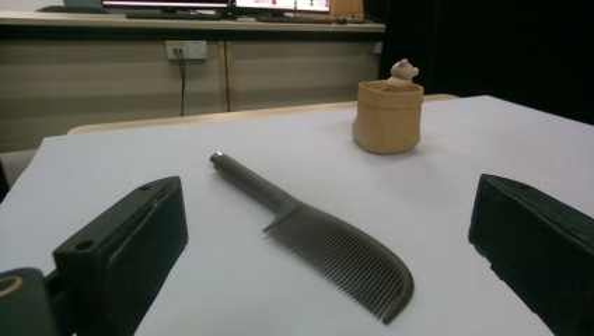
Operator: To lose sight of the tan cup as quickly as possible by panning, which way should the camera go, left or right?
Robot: left
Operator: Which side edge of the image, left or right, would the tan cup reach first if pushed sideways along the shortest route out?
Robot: right
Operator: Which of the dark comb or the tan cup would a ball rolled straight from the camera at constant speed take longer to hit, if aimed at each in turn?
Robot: the tan cup
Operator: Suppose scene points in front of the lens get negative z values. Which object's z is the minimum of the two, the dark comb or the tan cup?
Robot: the tan cup
